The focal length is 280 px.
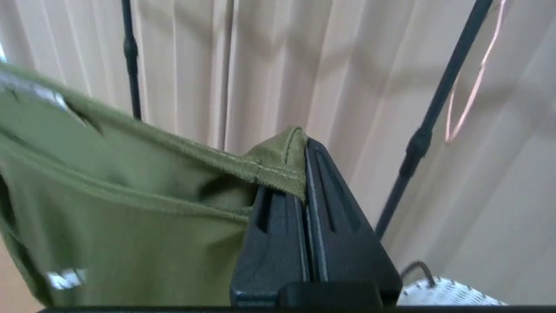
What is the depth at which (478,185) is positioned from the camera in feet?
2.44

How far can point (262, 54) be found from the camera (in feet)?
2.59

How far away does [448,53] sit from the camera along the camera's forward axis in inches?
24.20

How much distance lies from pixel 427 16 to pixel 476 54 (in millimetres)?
135

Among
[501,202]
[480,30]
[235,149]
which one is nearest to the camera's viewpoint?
[480,30]

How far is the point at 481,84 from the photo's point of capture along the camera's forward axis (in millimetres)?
636

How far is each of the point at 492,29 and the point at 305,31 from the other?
399 millimetres

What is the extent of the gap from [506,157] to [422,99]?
0.830ft

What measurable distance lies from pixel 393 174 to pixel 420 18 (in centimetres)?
40.2

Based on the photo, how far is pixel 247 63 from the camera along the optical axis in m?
0.80

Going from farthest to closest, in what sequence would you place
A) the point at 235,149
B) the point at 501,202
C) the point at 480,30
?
1. the point at 235,149
2. the point at 501,202
3. the point at 480,30

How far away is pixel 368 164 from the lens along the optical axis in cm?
81.4

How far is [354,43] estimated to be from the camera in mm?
692

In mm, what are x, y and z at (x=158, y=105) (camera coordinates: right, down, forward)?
(-440, -194, 1033)

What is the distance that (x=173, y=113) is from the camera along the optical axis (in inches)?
41.61

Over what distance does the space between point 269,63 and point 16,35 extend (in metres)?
1.09

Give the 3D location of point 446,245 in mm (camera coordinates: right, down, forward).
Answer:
(518, 268, 862)

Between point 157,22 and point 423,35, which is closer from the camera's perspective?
point 423,35

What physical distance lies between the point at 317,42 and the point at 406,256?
0.73 m

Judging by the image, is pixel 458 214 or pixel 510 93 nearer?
pixel 510 93

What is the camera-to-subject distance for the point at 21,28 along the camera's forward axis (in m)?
1.08

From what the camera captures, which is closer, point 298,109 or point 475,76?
point 475,76

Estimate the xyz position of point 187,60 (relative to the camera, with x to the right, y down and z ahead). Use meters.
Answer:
(-0.279, -0.300, 0.861)
